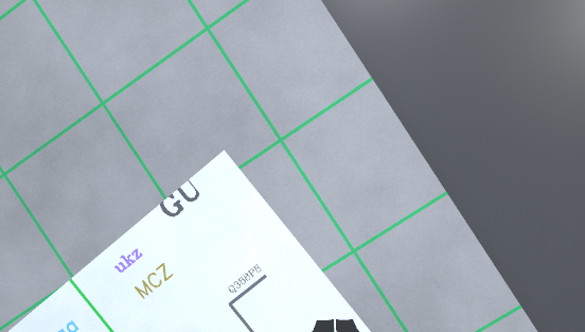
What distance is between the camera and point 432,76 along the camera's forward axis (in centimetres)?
15.1

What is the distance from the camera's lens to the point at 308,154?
0.515ft

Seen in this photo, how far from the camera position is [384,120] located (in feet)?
0.500

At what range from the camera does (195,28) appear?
0.162 m

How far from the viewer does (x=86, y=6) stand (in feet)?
0.550

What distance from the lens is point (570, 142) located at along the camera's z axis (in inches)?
5.70

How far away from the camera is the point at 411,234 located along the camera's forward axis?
152 mm
